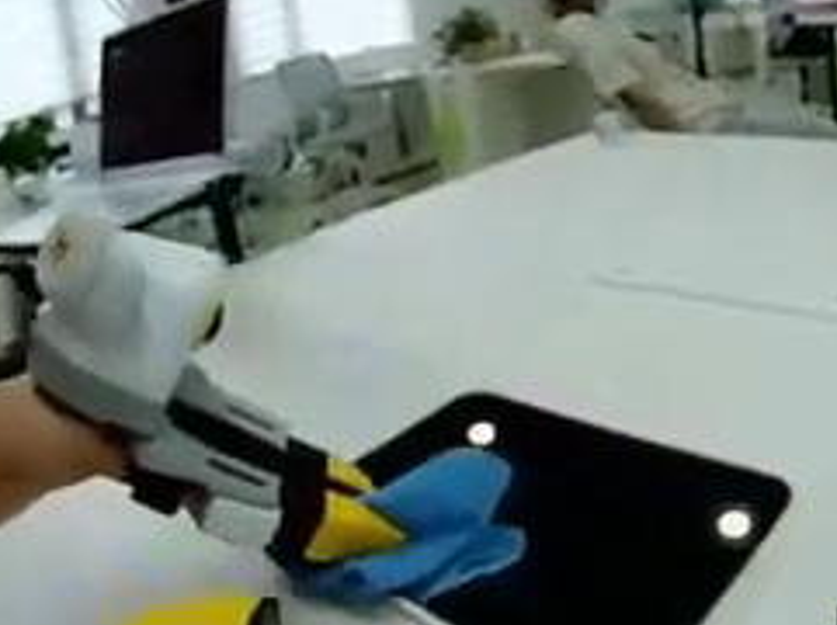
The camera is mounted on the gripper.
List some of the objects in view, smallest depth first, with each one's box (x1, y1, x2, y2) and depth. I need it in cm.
white office chair: [274, 52, 399, 222]; 438.3 cm
green potted plant: [438, 7, 507, 62]; 450.9 cm

